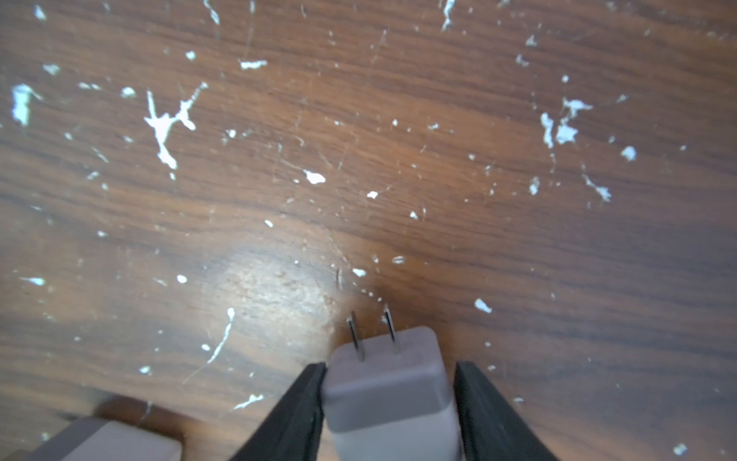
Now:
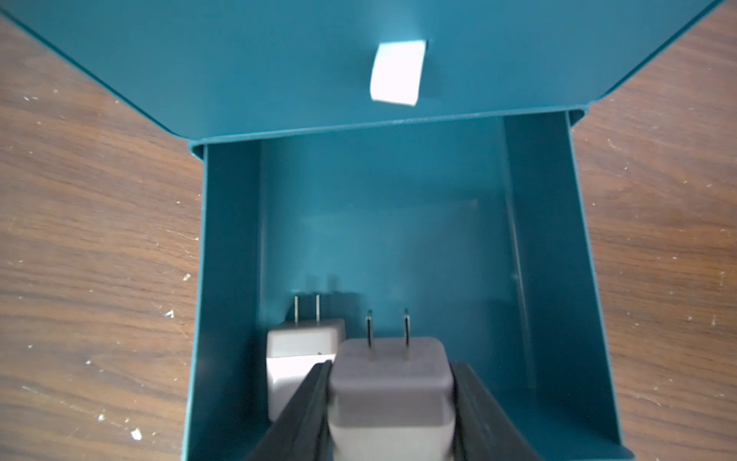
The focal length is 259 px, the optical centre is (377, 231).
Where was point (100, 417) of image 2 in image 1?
out of view
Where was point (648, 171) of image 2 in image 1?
out of view
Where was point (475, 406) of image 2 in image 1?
on the gripper
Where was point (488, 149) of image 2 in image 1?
out of view
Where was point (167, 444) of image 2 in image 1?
out of view
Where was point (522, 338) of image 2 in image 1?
out of view
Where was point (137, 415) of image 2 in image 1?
out of view
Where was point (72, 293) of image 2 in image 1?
out of view
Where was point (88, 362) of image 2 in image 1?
out of view
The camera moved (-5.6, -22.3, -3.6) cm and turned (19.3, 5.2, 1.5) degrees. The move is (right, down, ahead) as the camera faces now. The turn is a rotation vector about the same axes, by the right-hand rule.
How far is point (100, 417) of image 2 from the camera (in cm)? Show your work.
In image 1: out of view, so can't triangulate
Depth ≈ 15.8 cm
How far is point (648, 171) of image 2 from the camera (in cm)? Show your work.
In image 1: out of view, so can't triangulate
Depth ≈ 21.0 cm
